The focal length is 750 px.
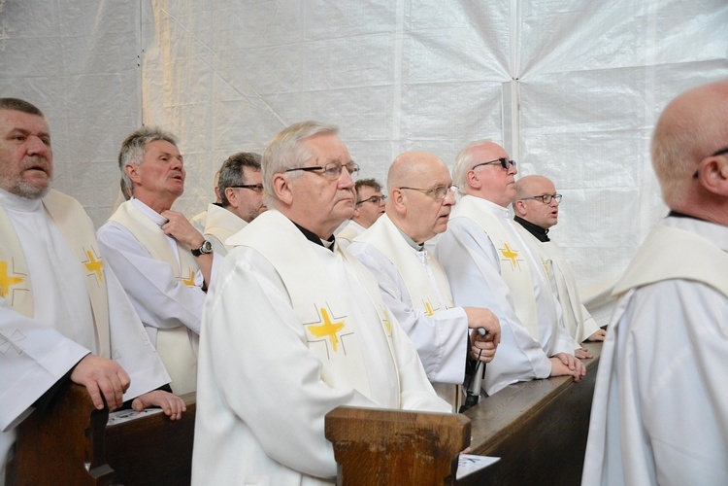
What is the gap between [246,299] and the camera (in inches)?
94.7

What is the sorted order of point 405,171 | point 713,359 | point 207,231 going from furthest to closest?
point 207,231
point 405,171
point 713,359

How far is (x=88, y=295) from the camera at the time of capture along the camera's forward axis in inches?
132

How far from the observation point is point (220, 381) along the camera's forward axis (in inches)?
92.9

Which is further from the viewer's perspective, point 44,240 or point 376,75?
point 376,75

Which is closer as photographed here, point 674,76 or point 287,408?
point 287,408

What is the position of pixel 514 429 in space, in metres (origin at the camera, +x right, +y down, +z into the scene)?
(0.59, 0.72, 2.93)

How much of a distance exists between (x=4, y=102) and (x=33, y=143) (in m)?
0.22

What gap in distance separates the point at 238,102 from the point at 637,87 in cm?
355

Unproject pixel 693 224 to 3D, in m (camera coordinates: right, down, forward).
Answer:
(0.83, -0.05, 1.91)

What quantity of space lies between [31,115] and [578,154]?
431 cm

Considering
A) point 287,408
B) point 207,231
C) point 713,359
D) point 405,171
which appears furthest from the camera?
point 207,231

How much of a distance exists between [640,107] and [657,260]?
4.56 metres

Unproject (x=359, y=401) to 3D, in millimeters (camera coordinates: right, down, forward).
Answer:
(-14, 500, 2373)

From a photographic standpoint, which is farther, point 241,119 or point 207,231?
point 241,119

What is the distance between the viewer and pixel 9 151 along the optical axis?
3.19 m

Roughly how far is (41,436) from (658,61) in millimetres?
5203

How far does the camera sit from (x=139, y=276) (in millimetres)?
3947

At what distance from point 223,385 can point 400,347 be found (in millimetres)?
803

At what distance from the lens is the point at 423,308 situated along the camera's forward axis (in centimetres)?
387

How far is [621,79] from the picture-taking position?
607cm

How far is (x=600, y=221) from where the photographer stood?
6.17m

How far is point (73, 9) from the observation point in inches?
289
